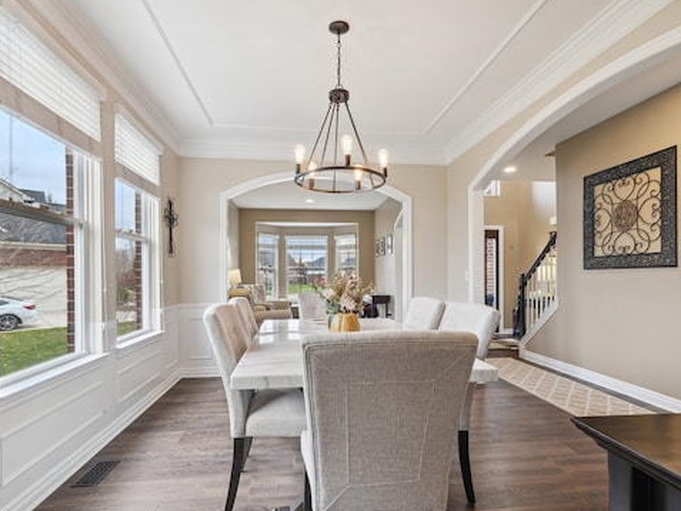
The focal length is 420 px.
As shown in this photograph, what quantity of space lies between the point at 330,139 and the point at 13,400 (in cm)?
393

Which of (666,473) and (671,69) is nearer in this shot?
(666,473)

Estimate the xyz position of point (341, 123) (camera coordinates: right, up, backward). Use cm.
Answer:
(1, 141, -447)

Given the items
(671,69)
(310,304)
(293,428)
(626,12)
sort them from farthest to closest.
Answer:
(310,304) > (671,69) > (626,12) > (293,428)

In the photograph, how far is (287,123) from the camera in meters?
4.45

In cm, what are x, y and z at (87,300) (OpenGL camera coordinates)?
(-173, -31, -284)

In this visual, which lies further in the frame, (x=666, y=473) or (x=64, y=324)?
(x=64, y=324)

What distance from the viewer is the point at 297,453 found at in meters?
2.71

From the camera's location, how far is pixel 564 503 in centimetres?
208

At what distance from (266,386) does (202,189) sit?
3718 millimetres

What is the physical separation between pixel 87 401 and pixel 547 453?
2994 millimetres

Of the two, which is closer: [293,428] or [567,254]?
[293,428]

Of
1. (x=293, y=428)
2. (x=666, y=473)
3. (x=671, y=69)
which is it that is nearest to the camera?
(x=666, y=473)

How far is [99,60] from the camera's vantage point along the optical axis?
2.94m

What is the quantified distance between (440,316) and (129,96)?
3.09 meters

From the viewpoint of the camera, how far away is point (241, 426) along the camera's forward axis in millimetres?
1999

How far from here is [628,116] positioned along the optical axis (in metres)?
4.07

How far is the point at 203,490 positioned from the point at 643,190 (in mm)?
4356

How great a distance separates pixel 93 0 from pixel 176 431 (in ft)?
9.45

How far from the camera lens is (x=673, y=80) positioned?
137 inches

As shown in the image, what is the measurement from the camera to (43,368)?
7.82 feet

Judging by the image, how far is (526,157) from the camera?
5.57m

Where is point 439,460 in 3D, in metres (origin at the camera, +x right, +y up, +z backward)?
(0.34, -0.70, -1.41)
